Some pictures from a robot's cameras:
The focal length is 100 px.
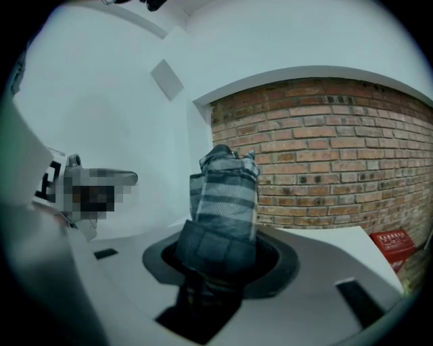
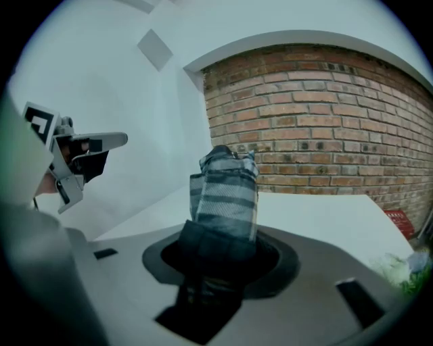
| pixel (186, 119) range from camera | 47.6 centimeters. |
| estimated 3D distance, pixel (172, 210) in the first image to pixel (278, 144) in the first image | 66.8 centimeters. |
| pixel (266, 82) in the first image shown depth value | 40.2 centimeters. |
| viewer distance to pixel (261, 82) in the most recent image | 39.7 centimeters. |
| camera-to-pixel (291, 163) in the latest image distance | 45.6 centimeters. |
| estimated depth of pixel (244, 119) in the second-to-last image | 55.5 centimeters. |
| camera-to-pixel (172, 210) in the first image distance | 50.8 centimeters. |
